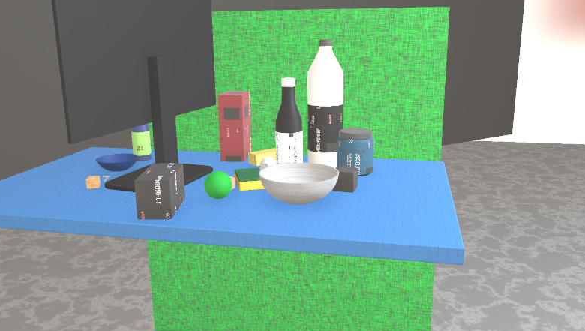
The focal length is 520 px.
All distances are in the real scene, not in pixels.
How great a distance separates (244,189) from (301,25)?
2.381 ft

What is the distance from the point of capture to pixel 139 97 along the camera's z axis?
110.7 cm

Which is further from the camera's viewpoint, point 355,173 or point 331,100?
point 331,100

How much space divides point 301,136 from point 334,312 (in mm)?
924

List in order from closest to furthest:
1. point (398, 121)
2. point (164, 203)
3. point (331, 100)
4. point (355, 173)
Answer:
point (164, 203) < point (355, 173) < point (331, 100) < point (398, 121)

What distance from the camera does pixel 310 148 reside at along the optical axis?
1.300 m

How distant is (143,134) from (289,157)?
449 millimetres

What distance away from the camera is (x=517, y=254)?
2702 mm

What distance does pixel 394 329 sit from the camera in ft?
5.967

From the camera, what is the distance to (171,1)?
46.76 inches

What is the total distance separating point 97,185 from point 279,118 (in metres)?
0.424

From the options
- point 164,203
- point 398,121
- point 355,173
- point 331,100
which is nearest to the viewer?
point 164,203

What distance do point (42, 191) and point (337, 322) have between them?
3.717ft

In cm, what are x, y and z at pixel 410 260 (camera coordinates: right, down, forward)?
(19.0, 15.2, 83.5)

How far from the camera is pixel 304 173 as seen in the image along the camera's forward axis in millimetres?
1116

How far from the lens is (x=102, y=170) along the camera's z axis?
4.263ft

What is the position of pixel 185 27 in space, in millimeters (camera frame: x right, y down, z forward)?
(-258, -333, 1251)

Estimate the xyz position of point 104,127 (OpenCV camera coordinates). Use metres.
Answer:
(-0.367, -0.073, 1.016)

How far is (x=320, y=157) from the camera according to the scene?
1284mm

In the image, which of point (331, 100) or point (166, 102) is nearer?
point (166, 102)

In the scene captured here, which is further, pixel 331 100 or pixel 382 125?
pixel 382 125

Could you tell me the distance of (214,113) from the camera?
176.7 cm

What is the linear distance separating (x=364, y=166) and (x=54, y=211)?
66.1cm
